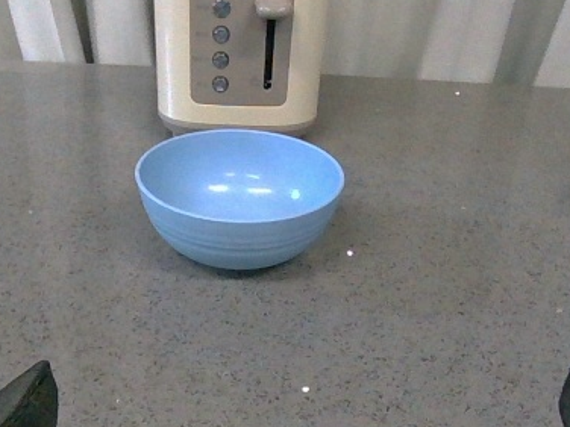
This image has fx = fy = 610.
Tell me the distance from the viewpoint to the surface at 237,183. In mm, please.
around 453 mm
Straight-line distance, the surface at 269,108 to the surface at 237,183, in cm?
around 11.6 cm
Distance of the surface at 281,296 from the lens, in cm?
around 36.9 cm
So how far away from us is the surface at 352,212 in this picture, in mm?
around 475 mm
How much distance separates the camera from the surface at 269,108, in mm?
around 542 mm
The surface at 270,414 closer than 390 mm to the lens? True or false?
true
